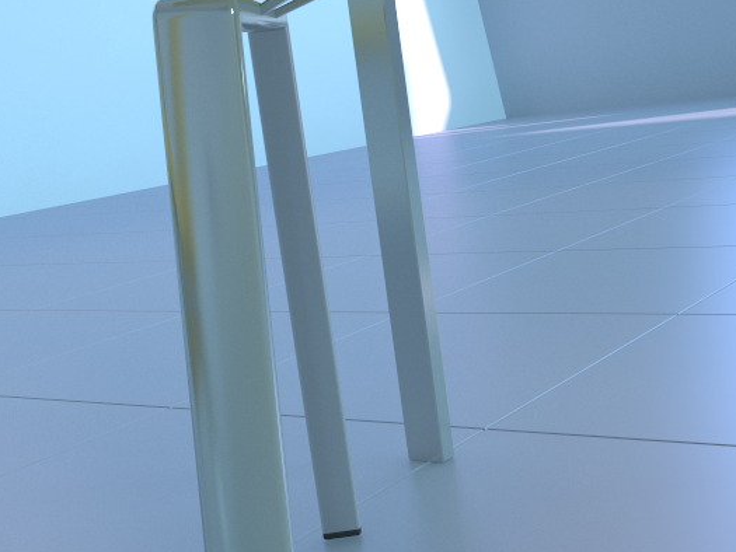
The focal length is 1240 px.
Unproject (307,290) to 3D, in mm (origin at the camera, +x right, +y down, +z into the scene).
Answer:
(-36, 9, 757)

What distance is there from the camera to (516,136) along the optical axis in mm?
4536

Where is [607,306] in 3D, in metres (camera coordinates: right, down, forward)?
(0.27, 0.03, 1.37)

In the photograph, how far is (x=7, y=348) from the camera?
1636 millimetres

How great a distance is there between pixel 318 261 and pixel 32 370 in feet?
2.65

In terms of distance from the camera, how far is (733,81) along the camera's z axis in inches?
209

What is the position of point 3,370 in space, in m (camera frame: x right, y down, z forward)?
(-0.42, 0.11, 1.49)

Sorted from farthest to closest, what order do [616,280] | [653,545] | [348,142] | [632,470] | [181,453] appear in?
[348,142] → [616,280] → [181,453] → [632,470] → [653,545]

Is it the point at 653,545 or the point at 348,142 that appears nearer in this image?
the point at 653,545

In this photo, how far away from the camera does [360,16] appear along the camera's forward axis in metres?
0.87

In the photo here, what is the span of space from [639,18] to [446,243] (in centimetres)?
381

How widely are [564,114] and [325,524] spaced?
16.7ft

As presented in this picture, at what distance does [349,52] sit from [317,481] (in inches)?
178

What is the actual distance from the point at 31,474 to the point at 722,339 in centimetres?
62

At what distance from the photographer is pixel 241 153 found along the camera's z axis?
349 mm

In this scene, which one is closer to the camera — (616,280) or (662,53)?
(616,280)

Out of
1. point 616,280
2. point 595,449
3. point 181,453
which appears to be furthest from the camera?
point 616,280

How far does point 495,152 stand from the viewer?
3.91 meters

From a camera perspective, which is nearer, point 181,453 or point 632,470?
point 632,470

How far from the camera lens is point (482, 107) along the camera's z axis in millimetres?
5896

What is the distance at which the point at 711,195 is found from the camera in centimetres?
218

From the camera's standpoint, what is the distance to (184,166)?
349 mm

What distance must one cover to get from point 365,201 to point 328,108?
223 centimetres
